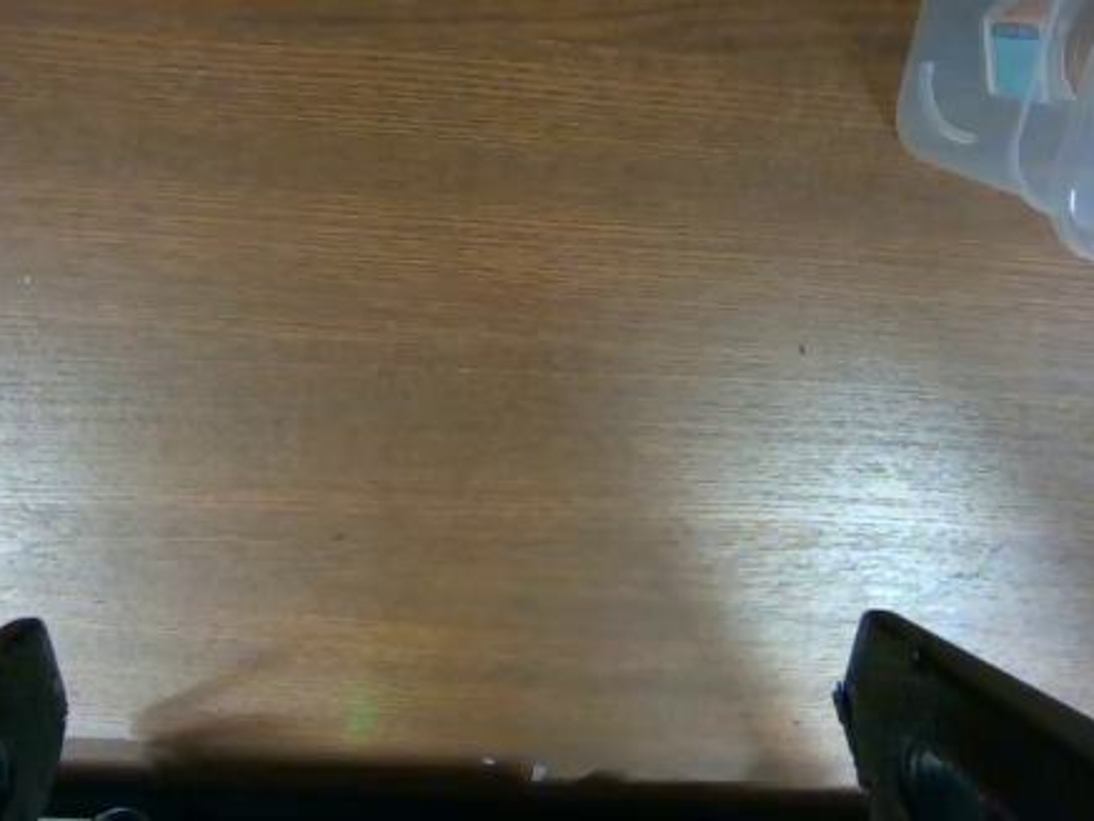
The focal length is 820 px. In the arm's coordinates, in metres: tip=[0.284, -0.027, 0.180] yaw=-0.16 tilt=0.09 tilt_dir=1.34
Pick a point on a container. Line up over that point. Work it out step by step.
Container: at (1045, 33)
Going straight down, the gripper lands at: (456, 269)
Offset right in the image ≈ 0.134 m
Offset up in the image ≈ 0.073 m
Image right, in the arm's axes = (cos(yaw), sin(yaw)) = (cos(-0.16), sin(-0.16)) = (0.987, -0.159)
Image up, in the arm's axes = (-sin(yaw), cos(yaw)) = (0.159, 0.987)
Move = offset right × image right + offset up × image up = 0.134 × (0.987, -0.159) + 0.073 × (0.159, 0.987) = (0.144, 0.051) m
Target = tip + move = (0.284, -0.027) + (0.144, 0.051) = (0.428, 0.024) m
Length of the move = √(0.144² + 0.051²) = 0.153 m
Already lined up (within 0.02 m)? 0.153 ≥ 0.02, so no
